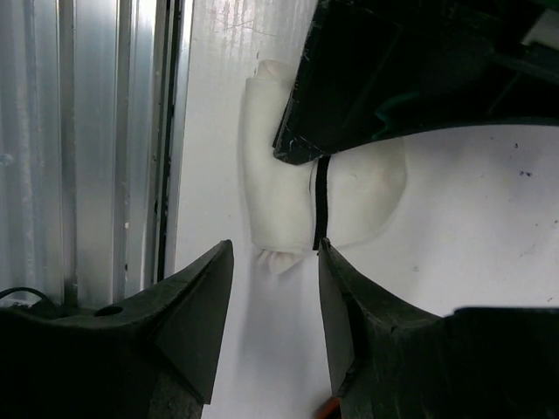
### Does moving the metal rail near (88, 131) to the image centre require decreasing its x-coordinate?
no

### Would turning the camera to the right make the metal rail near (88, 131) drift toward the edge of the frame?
yes

